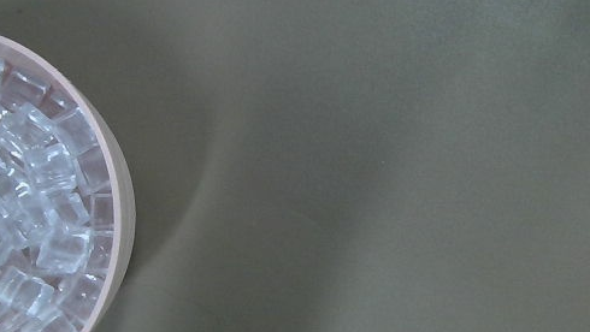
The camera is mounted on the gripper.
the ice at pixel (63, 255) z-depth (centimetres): 31.3
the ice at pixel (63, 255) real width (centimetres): 2.6
